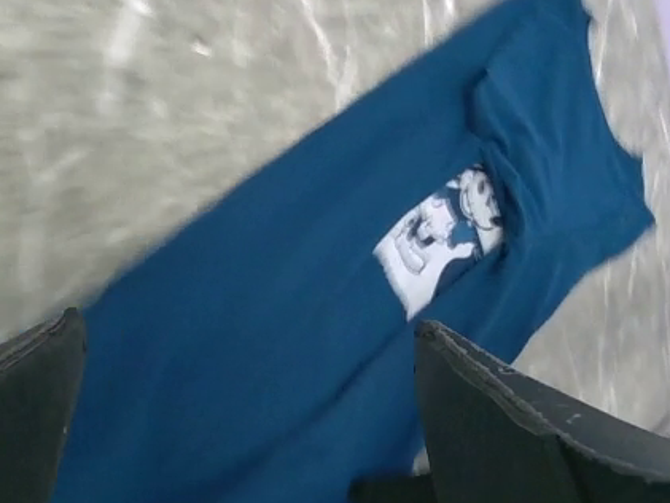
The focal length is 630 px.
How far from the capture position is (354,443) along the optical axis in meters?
0.388

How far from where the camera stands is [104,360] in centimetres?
28.9

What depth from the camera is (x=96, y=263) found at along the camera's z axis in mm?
299

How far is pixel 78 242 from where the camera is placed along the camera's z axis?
29.4 cm

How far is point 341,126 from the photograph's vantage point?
0.404 metres

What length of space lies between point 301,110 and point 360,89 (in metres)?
0.055

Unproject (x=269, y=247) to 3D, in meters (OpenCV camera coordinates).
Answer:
(-0.038, -0.002, 0.358)

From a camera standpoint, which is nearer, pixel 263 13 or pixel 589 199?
pixel 263 13

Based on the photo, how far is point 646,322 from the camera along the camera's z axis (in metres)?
0.660

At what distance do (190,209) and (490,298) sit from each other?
248 mm

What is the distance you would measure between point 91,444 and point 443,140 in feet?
1.035

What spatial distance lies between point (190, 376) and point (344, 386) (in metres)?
0.110

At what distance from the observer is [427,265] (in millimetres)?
443

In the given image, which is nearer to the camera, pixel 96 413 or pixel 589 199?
pixel 96 413

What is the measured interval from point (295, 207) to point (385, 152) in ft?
0.292

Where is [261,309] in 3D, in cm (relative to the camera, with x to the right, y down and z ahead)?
(-4.2, 3.3, 35.0)

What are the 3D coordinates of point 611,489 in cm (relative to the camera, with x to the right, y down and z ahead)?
(2.7, 2.4, 6.4)

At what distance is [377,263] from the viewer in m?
0.414

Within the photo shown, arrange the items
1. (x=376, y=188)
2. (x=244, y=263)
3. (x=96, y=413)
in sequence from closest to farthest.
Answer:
(x=96, y=413)
(x=244, y=263)
(x=376, y=188)

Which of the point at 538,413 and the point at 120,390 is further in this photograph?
the point at 120,390

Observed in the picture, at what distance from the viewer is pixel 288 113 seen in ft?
1.260

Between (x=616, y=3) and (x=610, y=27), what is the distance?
3.5 centimetres

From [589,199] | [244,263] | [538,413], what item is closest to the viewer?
[538,413]
